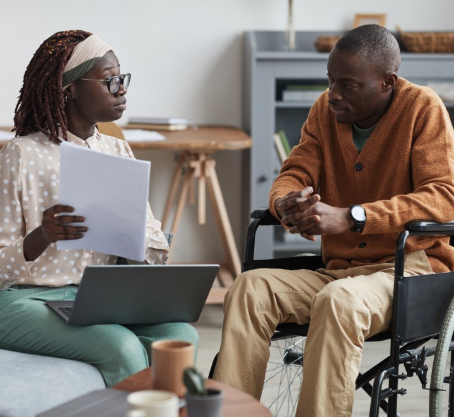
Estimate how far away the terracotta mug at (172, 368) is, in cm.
262.5
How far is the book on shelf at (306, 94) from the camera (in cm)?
531.2
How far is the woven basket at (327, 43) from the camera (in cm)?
526.4
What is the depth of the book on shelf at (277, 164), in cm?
538.7
